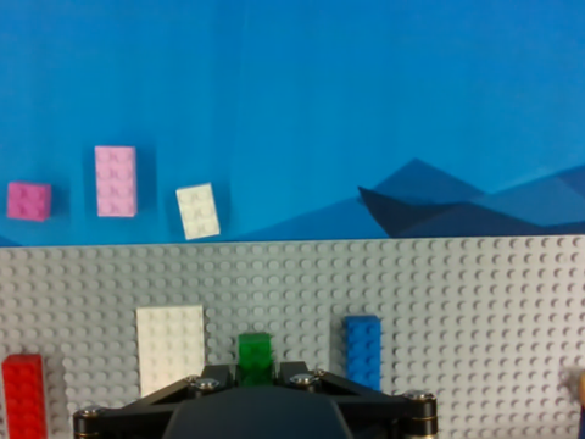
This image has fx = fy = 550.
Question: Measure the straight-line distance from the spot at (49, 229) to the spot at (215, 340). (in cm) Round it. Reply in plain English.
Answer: Roughly 10 centimeters in a straight line.

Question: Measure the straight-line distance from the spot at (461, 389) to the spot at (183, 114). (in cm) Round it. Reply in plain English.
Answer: Roughly 20 centimeters in a straight line.

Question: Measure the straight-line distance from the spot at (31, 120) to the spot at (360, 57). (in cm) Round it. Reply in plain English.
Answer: Roughly 15 centimeters in a straight line.

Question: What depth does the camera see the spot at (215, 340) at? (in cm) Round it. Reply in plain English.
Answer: Close to 28 centimeters.

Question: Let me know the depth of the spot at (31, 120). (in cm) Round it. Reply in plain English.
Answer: Looks like 25 centimeters.

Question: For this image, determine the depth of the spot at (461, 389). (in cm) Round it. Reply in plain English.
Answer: Roughly 29 centimeters.

